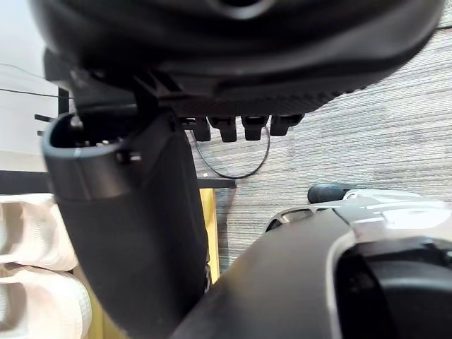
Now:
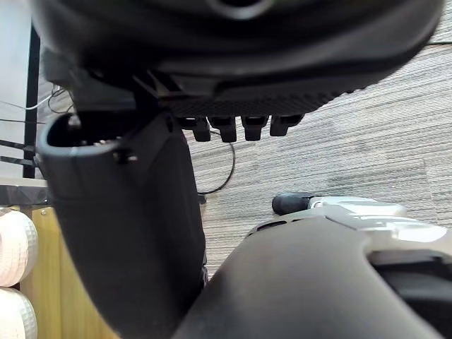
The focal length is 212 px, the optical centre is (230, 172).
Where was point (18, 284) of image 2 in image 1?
[73, 270]
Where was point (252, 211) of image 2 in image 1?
[285, 200]
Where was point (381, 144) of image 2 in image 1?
[441, 135]
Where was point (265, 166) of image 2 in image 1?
[302, 153]
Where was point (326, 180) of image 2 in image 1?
[372, 172]
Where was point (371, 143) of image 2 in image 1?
[428, 134]
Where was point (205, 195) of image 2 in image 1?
[235, 180]
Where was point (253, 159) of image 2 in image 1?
[289, 145]
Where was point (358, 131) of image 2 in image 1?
[415, 119]
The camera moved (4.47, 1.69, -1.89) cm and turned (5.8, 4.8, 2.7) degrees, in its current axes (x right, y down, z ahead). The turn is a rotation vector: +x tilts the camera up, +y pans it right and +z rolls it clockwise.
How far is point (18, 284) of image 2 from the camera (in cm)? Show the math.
Same point in image 1: (73, 270)
Lens distortion: too large to triangulate
Depth by eye ≈ 22.4 cm
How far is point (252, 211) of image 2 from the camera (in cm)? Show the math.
Same point in image 1: (285, 200)
Lens distortion: small
With the camera's turn undone = (285, 200) rotated by (-5.8, -4.8, -2.7) degrees = (269, 219)
Parallax in x = 269 - 252 = 17 px
Pixels from centre = 269 - 230 = 39 px
Depth = (focal length × move right - pixels from centre × move ahead) / parallax = (212 × 4.47 - 39 × (-1.89)) / 17 = (947.64 - (-73.71)) / 17 = 1021.35 / 17 = 60.1 cm
